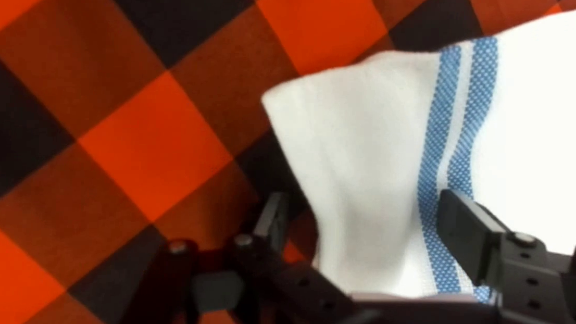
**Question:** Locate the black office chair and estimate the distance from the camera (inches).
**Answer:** I don't see any black office chair in this image.

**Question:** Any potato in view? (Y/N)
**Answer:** N

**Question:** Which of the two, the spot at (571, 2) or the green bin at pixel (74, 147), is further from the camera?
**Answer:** No green bin in view, so I can't say.

